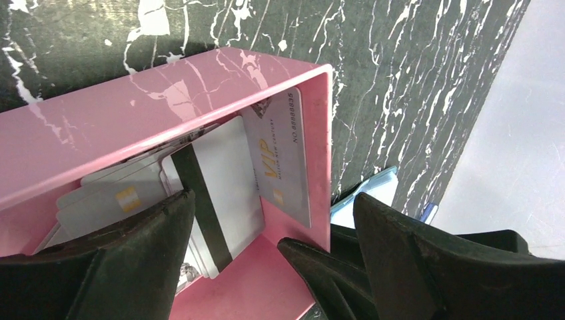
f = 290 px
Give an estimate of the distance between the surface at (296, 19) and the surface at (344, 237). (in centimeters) 13.7 centimeters
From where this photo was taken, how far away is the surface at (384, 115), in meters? 0.310 meters
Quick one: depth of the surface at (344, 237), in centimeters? 17.3 centimeters
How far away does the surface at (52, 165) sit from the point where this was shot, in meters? 0.073 meters
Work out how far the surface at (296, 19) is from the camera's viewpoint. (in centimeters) 17.9 centimeters
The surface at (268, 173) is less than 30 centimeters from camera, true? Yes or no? Yes
